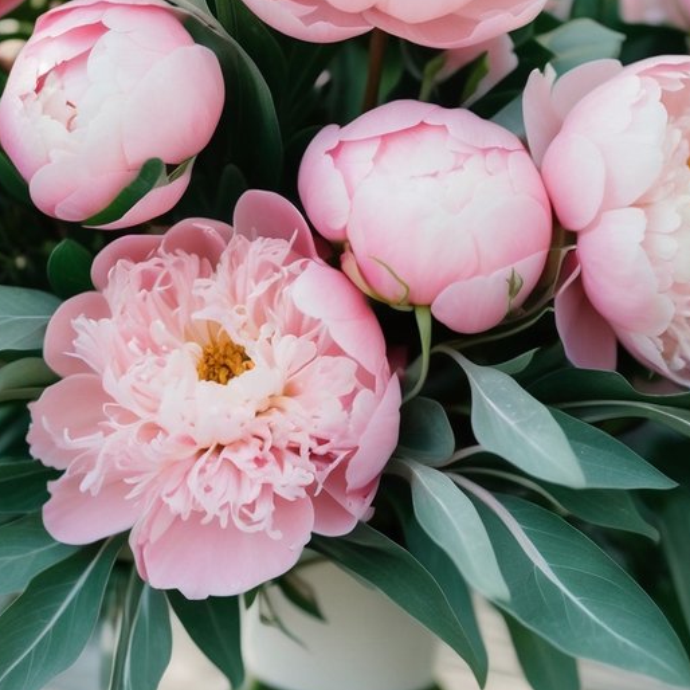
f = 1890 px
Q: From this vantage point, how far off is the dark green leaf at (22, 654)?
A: 57.4 centimeters.
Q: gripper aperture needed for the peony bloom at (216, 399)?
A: 11.8 centimeters.
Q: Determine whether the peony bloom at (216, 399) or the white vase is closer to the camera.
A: The peony bloom.
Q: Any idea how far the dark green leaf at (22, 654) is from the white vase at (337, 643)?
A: 18.7 centimeters.
